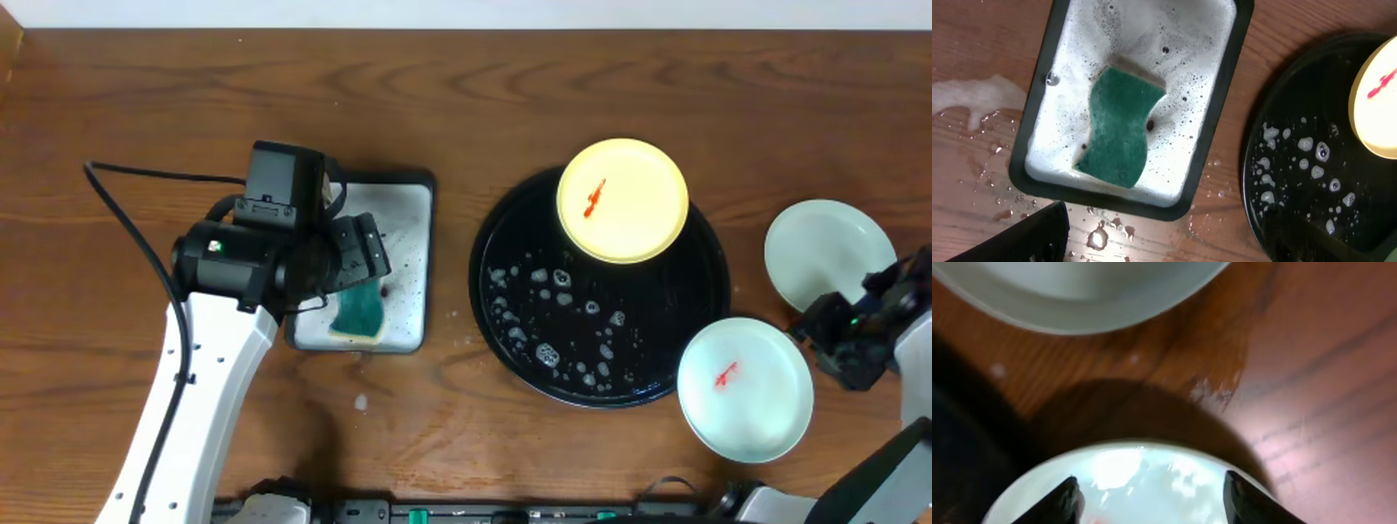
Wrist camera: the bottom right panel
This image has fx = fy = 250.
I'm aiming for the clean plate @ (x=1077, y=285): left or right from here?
Left, I think.
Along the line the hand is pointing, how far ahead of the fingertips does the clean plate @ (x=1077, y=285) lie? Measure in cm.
About 6.4 cm, forward only.
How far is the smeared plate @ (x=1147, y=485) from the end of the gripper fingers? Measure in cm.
It's 5.3 cm.
